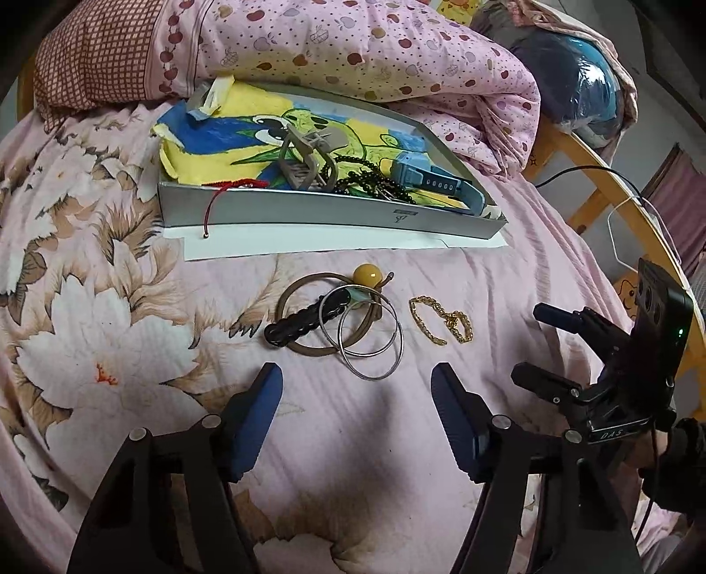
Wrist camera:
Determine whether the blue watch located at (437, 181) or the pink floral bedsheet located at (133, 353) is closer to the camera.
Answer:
The pink floral bedsheet
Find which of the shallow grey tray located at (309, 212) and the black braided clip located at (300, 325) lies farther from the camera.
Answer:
The shallow grey tray
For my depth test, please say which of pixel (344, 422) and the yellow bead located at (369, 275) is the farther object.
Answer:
The yellow bead located at (369, 275)
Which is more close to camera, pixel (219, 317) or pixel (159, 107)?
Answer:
Pixel (219, 317)
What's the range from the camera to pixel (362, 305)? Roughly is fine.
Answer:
Approx. 17 cm
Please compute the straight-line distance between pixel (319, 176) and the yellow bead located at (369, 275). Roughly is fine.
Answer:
Approx. 12 cm
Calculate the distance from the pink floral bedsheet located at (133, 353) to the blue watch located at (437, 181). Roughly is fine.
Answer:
Approx. 27 cm
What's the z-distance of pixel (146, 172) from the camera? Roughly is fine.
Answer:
Approx. 15 cm
